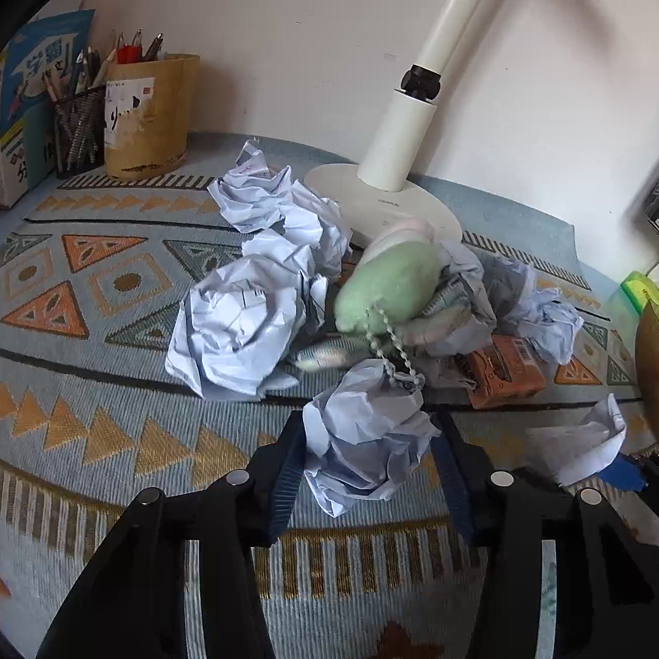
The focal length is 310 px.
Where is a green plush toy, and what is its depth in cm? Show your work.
Location: (398, 282)
Edges: (335, 316), (441, 262)
Span in the image = sqrt((441 - 335)^2 + (316 - 262)^2) = 119 px
Physical span ≈ 4.9 cm
Depth = focal length * physical span / span in the image = 310 * 4.9 / 119 = 12.8 cm
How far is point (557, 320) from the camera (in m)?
0.198
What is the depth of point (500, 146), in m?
0.312
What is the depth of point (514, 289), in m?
0.186
